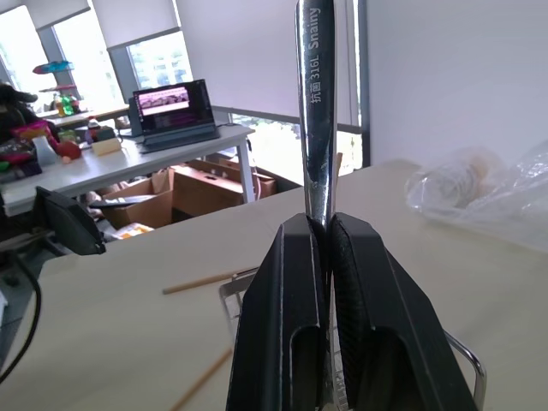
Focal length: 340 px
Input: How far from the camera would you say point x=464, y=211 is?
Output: 49.7 centimetres.
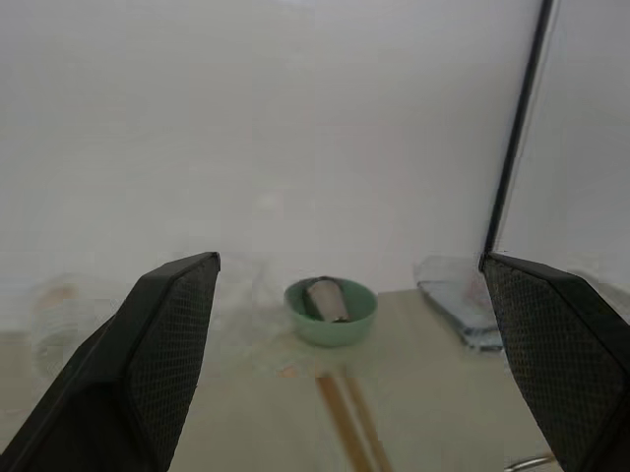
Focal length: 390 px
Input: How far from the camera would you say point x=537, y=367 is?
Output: 7.8 centimetres.
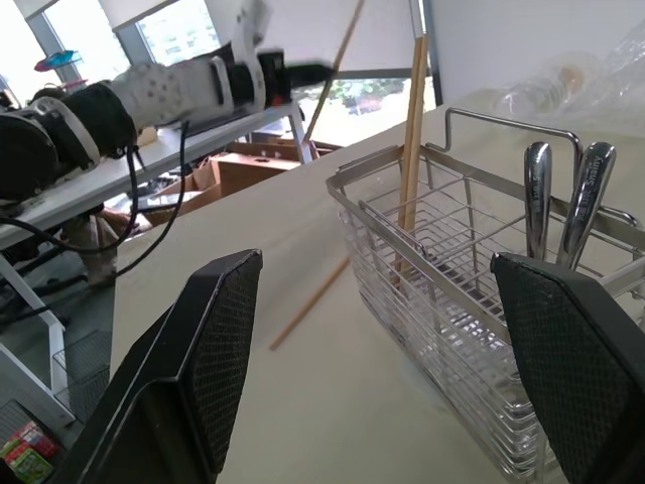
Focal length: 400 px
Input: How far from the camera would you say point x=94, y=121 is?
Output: 34.2 centimetres.
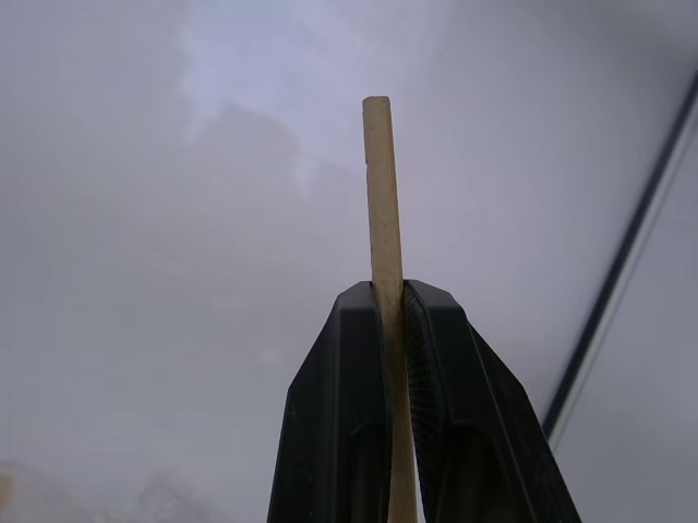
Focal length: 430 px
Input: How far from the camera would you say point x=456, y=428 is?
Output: 6.0 centimetres.
